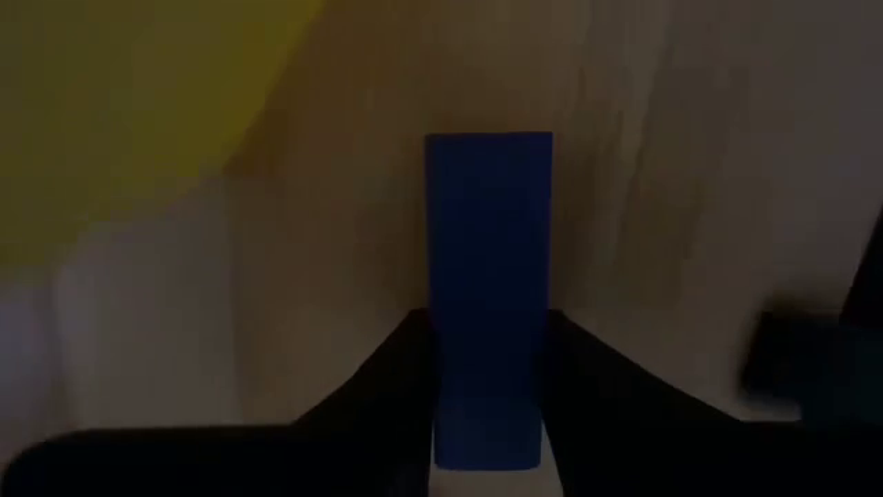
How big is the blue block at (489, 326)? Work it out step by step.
True span ≈ 7.3 cm
Endpoints: (489, 134), (489, 470)
Span in pixels = 470 - 134 = 336 px
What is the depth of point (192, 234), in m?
0.111
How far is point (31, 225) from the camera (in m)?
0.111
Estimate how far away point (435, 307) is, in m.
0.091
